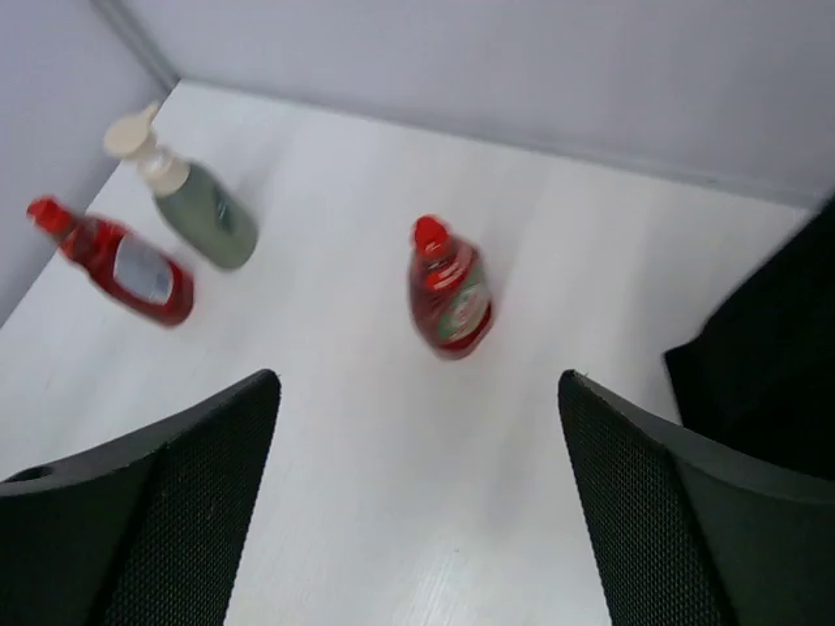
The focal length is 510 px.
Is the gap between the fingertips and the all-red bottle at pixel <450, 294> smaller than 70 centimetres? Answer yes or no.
Yes.

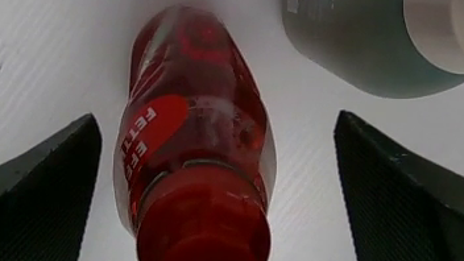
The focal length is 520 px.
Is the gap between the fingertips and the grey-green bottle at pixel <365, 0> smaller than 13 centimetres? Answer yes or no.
Yes.

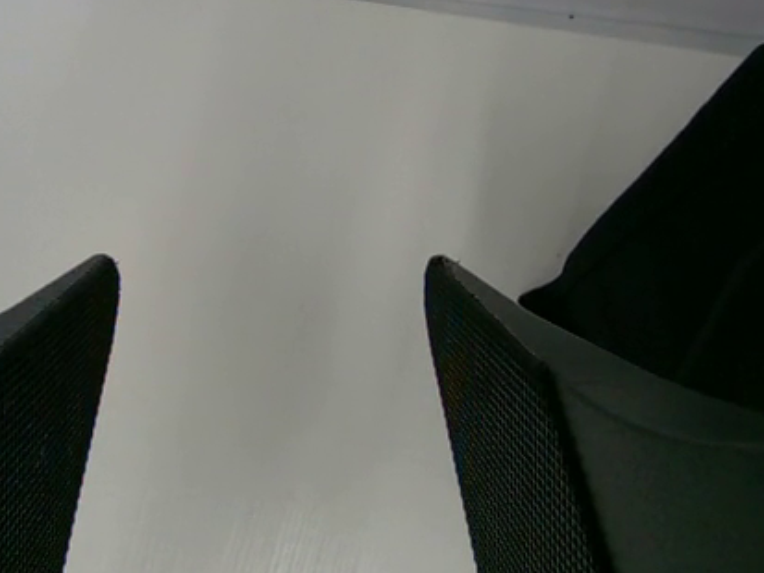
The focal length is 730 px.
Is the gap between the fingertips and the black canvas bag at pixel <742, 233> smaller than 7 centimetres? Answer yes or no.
No.

